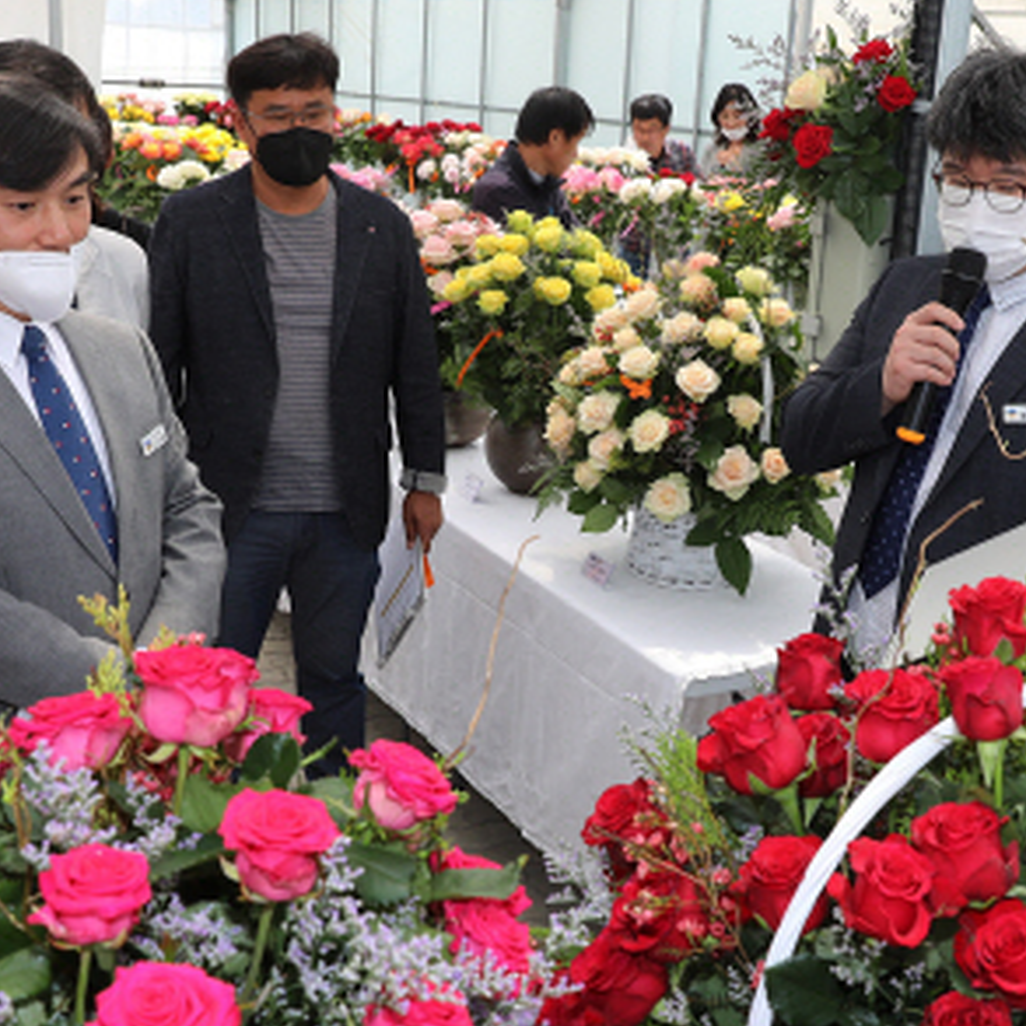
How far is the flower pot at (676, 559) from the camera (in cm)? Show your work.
Endpoints: (625, 555), (715, 555)
Real size ≈ 17.9 cm
Size in pixels = 715 − 625 = 90 px
Focal length ≈ 1410 px
Depth = focal length × real size ÷ size in pixels = 1410 × 17.9 ÷ 90 = 280.4 cm
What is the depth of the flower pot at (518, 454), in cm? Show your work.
Endpoints: (518, 423), (518, 495)
Real size ≈ 16.6 cm
Size in pixels = 495 − 423 = 72 px
Depth = focal length × real size ÷ size in pixels = 1410 × 16.6 ÷ 72 = 325.1 cm
